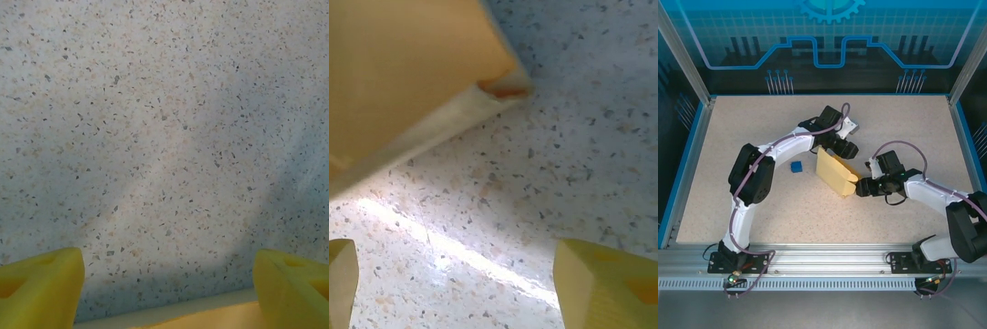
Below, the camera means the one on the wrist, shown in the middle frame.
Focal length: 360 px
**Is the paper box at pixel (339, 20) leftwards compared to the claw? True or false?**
True.

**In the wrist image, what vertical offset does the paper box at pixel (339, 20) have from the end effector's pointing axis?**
Up: 4.5 cm.

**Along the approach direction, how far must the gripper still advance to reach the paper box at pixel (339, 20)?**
Around 8.5 cm.

